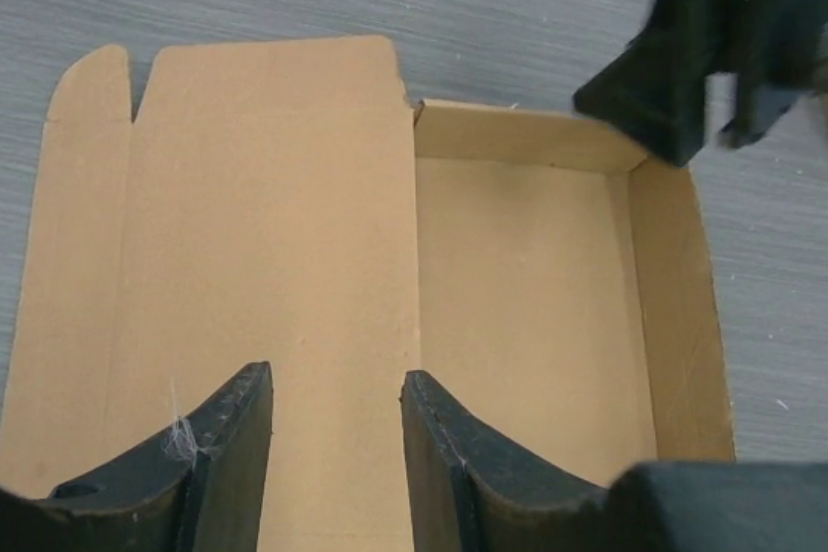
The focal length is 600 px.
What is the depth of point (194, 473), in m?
0.082
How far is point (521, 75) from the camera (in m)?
0.462
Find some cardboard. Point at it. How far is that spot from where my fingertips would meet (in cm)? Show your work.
Where the fingertips would meet: at (331, 374), depth ≈ 14.9 cm
Cardboard: at (275, 217), depth ≈ 35.3 cm
Forward = object depth − fingertip depth = 35.3 − 14.9 = 20.4 cm
Right of the fingertips ≈ -3.6 cm
Down from the fingertips ≈ -6.9 cm
Total distance = √(forward² + right² + down²) = √(20.4² + (-3.6)² + (-6.9)²) = 21.8 cm
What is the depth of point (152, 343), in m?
0.337
